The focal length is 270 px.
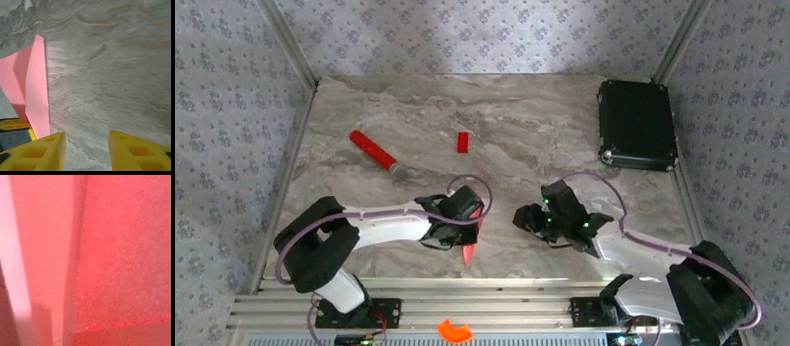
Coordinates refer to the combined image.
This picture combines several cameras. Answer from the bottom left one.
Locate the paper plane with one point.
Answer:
(136, 244)

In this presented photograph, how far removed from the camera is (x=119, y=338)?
3.21 inches

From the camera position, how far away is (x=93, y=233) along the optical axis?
0.09m

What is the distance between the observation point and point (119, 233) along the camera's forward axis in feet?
0.29

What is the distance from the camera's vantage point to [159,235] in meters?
0.09

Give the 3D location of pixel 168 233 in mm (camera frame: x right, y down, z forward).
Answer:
(27, -9, 93)

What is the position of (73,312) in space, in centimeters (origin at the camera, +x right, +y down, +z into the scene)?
(-0.4, 1.7, 8.3)

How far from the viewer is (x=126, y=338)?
3.22 inches

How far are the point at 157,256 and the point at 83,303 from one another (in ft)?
0.09

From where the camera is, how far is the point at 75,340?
0.08m

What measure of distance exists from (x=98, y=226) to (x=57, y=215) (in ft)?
0.05

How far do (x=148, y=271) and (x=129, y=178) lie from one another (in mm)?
30

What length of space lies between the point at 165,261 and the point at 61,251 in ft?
0.11

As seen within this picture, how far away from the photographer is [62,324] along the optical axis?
0.08m

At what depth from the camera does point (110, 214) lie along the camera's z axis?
86 mm
